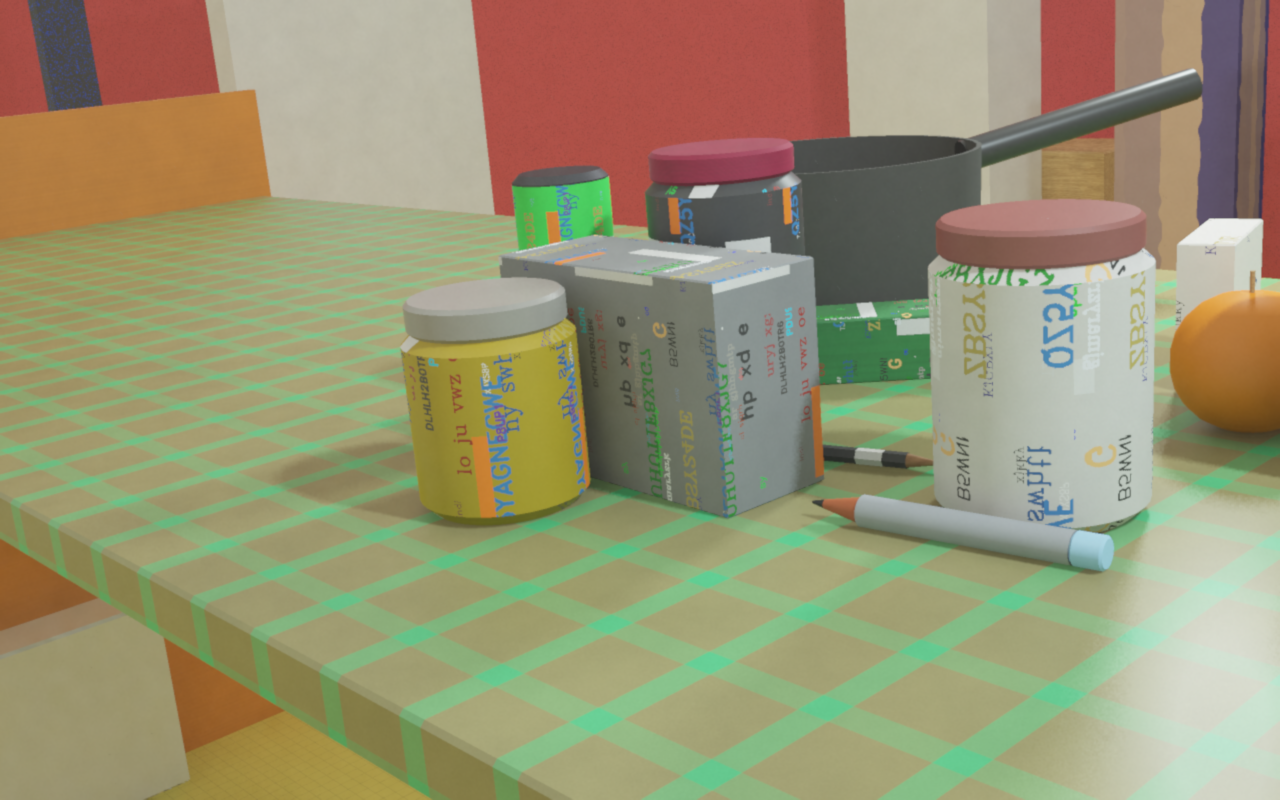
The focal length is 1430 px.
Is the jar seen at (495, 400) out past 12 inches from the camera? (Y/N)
Y
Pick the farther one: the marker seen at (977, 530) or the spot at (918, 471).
The spot at (918, 471), by depth.
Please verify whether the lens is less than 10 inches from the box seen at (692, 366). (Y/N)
N
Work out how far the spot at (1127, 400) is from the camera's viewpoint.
Somewhere near 21.8 inches.
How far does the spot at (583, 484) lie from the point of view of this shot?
The camera is 25.7 inches from the spot at (583, 484).
